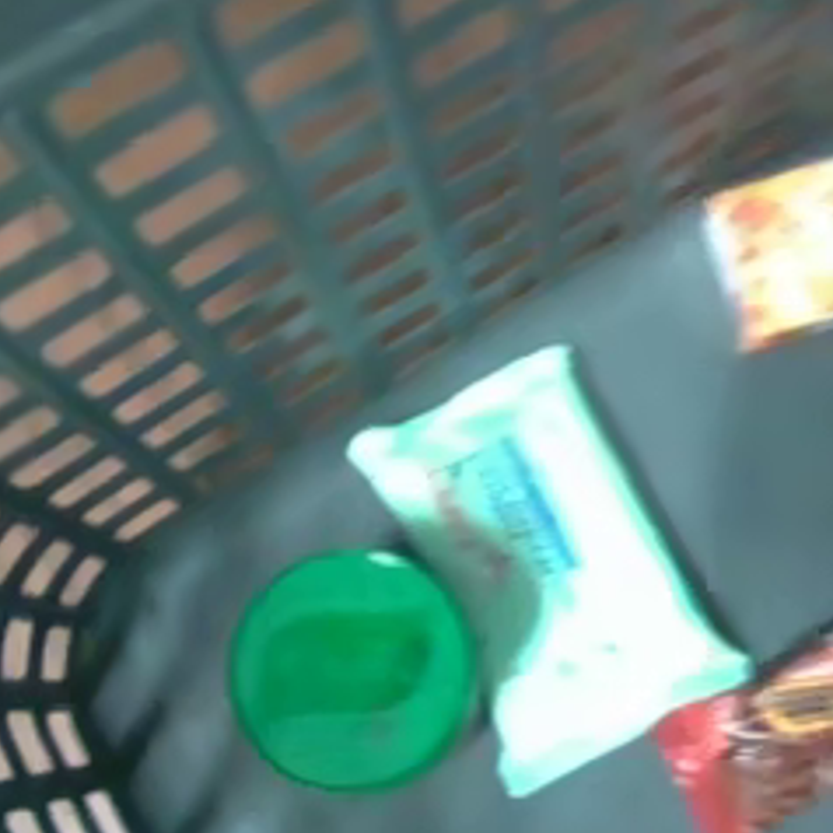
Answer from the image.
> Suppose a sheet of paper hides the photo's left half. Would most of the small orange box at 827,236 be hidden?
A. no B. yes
A
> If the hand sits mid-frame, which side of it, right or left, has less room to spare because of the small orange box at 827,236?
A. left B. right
B
